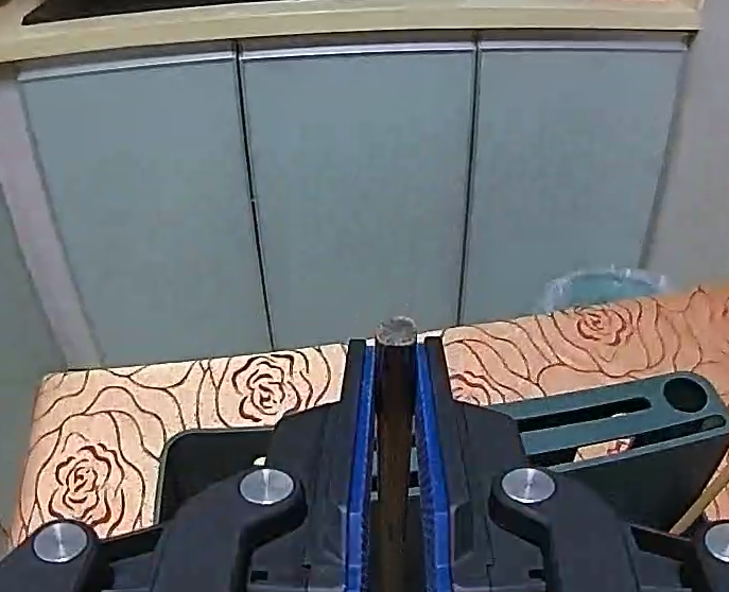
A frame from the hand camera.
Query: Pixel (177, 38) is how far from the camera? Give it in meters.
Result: The camera is 0.893 meters from pixel (177, 38).
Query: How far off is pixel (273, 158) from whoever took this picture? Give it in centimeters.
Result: 103.3 centimeters from the camera.
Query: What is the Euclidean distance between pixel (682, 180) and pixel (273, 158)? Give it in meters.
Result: Somewhere around 0.721 meters.
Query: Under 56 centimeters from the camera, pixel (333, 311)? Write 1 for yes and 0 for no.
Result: 0
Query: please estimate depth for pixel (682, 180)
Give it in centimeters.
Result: Around 106.3 centimeters.
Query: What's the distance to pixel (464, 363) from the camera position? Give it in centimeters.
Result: Depth: 48.1 centimeters.
